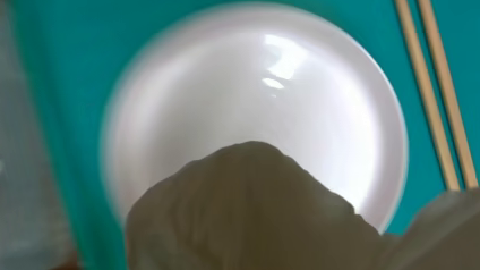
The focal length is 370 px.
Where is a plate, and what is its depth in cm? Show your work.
Pixel: (253, 74)
Endpoints: (110, 106), (404, 121)
Apparent span = √((404 − 110)² + (121 − 106)²) = 294 px
Real span ≈ 18.0 cm
Distance from the camera = focal length × real span ÷ apparent span = 370 × 18.0 ÷ 294 = 22.7 cm
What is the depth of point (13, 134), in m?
0.24
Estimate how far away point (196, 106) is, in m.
0.23
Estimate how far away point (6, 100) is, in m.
0.23
